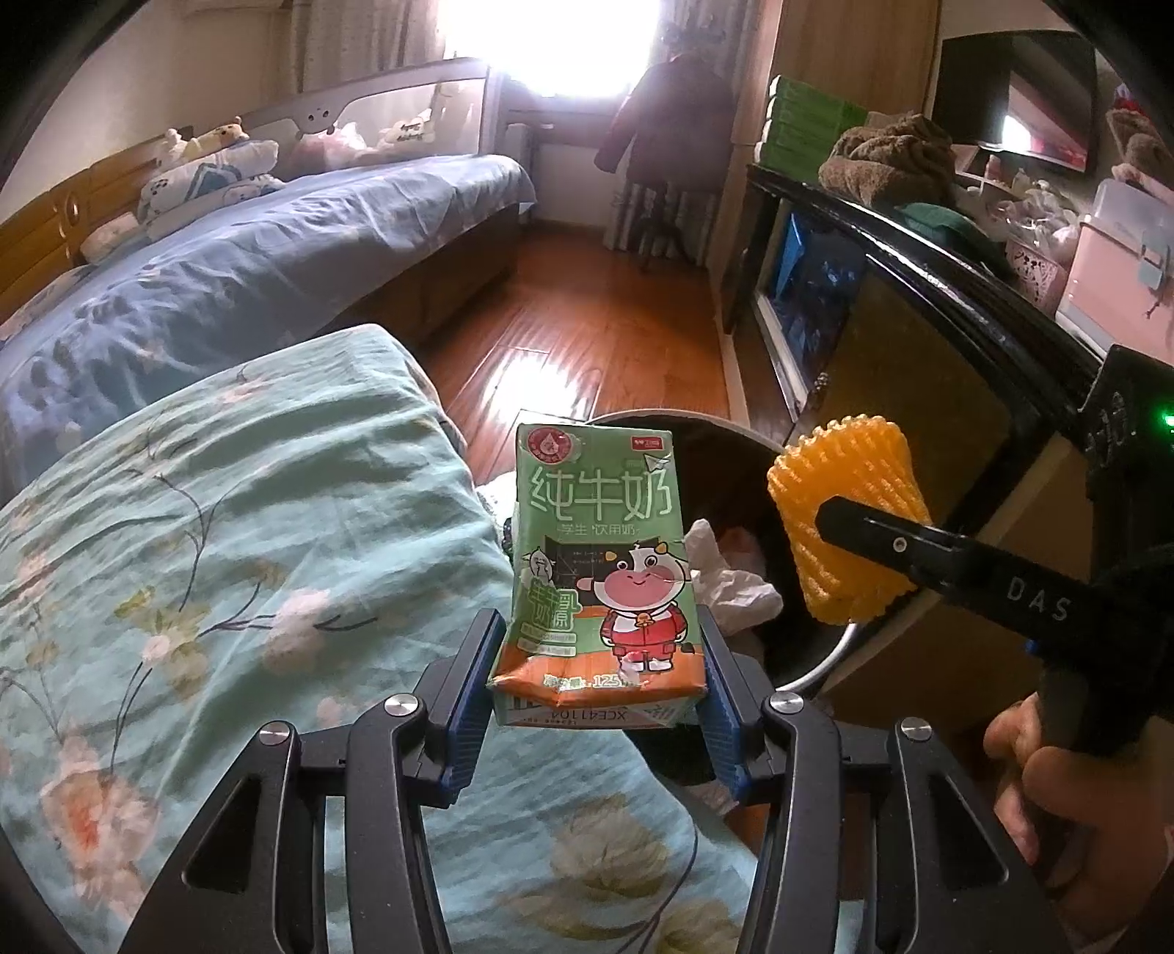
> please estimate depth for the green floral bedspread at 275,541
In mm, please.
174 mm
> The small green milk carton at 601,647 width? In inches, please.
1.6 in
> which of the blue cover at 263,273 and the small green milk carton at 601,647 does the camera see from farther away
the blue cover
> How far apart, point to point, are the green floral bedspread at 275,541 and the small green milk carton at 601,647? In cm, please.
17.0 cm
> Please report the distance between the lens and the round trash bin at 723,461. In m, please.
0.308 m
